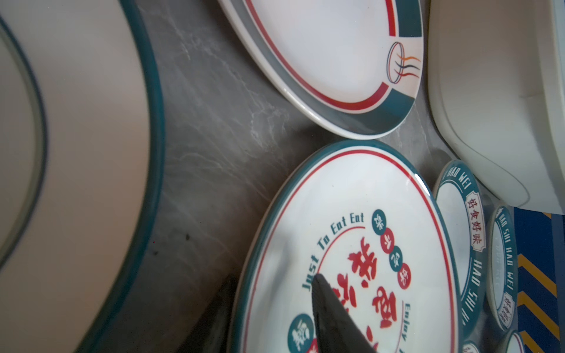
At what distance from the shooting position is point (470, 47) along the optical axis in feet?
0.615

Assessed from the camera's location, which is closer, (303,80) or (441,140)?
(303,80)

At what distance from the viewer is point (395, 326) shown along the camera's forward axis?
0.485ft

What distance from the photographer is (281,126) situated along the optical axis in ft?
0.389

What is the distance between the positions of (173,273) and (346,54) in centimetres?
17.0

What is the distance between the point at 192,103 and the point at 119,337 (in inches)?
3.63

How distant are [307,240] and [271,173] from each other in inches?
1.62

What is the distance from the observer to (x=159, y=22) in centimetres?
8.6

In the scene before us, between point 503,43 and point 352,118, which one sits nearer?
point 352,118

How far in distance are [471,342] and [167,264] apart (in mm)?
330

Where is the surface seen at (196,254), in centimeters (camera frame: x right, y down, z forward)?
(-3.6, 3.5, 9.0)

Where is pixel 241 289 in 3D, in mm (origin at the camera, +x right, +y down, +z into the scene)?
(-15, 47, 85)

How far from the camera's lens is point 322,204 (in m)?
0.120

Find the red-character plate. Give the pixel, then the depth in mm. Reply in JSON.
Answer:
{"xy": [366, 244], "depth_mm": 143}

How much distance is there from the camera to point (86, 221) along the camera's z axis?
7.0 cm

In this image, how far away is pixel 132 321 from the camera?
7.7 cm

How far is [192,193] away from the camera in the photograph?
0.090 metres
